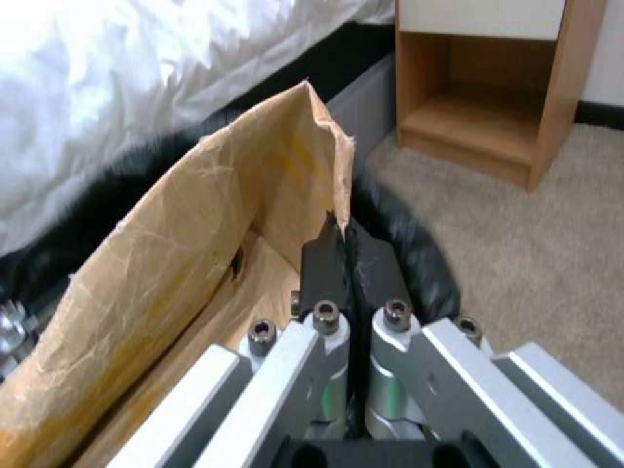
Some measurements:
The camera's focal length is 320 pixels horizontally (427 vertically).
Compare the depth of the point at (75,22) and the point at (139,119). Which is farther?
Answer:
the point at (139,119)
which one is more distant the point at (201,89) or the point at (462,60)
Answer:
the point at (462,60)
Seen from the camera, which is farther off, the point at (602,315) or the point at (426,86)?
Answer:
the point at (426,86)
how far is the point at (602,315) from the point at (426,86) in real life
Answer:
67.4 centimeters
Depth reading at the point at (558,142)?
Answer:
82.5 centimeters
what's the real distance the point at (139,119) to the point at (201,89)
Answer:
11.5 centimeters
